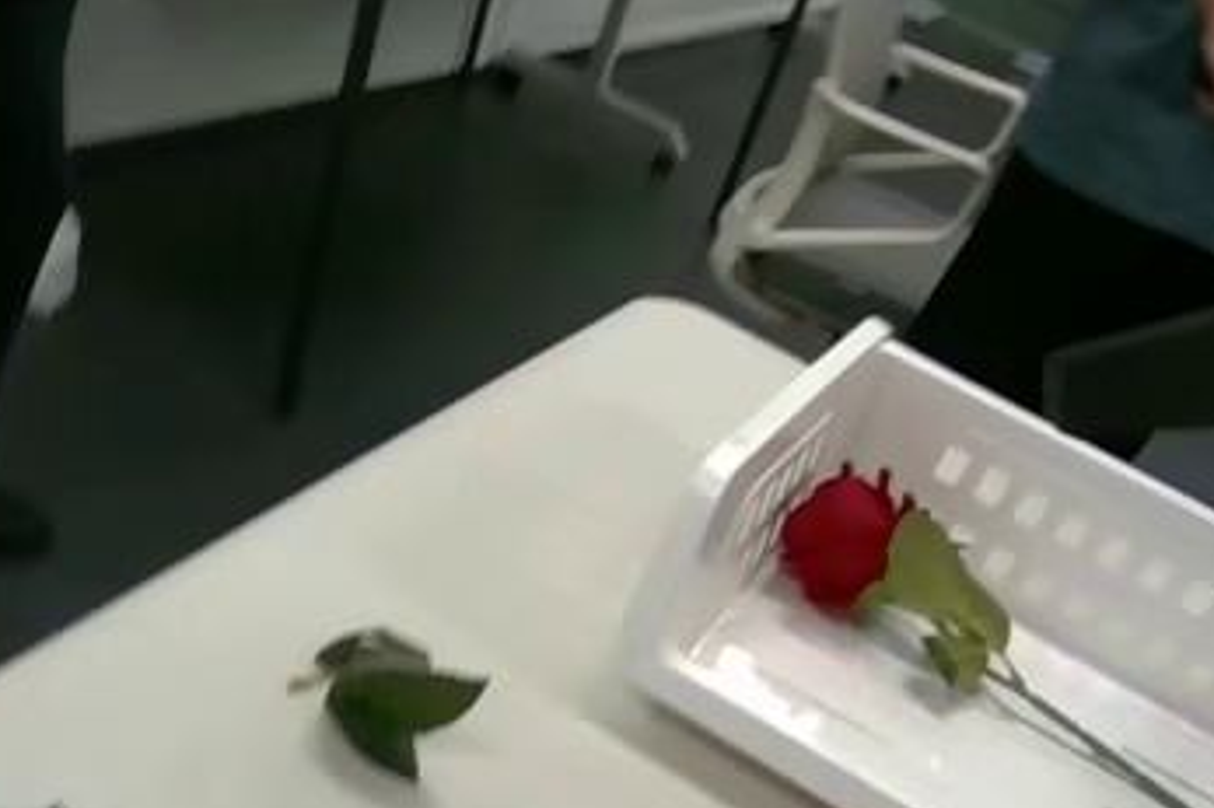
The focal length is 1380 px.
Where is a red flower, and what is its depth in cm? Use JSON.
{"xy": [837, 543], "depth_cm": 70.1}
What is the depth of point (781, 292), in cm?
200.0
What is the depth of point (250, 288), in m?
2.38
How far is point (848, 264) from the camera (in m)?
1.95
